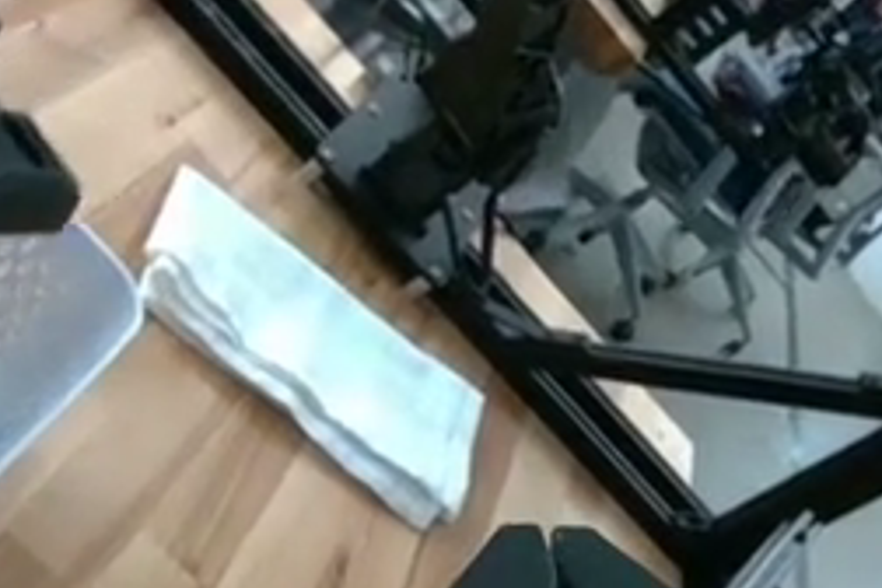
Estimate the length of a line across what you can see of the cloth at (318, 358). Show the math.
Actual size: about 23.1 cm
Edges: (155, 231), (467, 475)
Size in the image = sqrt((467 - 155)^2 + (475 - 231)^2) = 396 px
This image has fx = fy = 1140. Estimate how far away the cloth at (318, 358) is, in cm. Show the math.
Depth = focal length * actual size / size in the image = 1140 * 23.1 / 396 = 66.5 cm
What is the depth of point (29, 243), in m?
0.443
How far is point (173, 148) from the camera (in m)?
0.662
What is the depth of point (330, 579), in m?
0.573
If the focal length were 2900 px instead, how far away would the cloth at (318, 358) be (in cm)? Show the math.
Depth = focal length * actual size / size in the image = 2900 * 23.1 / 396 = 169.2 cm
